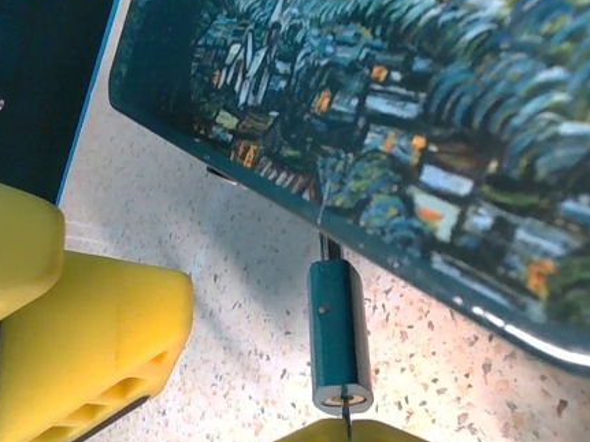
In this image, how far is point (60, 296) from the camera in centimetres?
14.0

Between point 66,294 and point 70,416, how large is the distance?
1.24 inches

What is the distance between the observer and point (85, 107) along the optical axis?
0.628 metres

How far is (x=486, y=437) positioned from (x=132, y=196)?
1.023 feet

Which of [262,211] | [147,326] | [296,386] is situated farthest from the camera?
[262,211]

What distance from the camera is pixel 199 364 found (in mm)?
244

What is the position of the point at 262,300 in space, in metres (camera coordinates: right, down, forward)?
(-0.013, 0.031, 0.212)

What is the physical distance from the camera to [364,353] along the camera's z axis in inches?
3.77

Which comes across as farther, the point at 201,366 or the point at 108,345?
the point at 201,366

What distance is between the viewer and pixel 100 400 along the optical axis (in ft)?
0.450

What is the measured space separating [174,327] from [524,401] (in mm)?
81

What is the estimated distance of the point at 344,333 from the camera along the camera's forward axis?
96 millimetres

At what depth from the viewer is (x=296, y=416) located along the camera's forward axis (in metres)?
0.179

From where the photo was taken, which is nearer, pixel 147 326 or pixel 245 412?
pixel 147 326

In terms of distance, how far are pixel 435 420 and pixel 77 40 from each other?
1.993 feet

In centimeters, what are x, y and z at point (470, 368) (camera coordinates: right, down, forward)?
(4.3, 3.6, 12.7)

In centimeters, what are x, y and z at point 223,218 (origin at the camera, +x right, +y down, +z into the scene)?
(-3.3, -0.1, 25.5)

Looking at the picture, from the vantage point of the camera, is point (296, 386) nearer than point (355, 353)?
No

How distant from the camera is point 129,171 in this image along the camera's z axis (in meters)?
0.395

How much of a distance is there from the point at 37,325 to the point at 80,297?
0.044 ft

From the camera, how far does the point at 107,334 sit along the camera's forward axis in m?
0.131

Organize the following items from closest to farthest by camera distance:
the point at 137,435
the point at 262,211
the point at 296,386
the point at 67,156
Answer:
the point at 296,386 < the point at 262,211 < the point at 137,435 < the point at 67,156

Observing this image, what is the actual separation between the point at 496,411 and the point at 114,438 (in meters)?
0.256
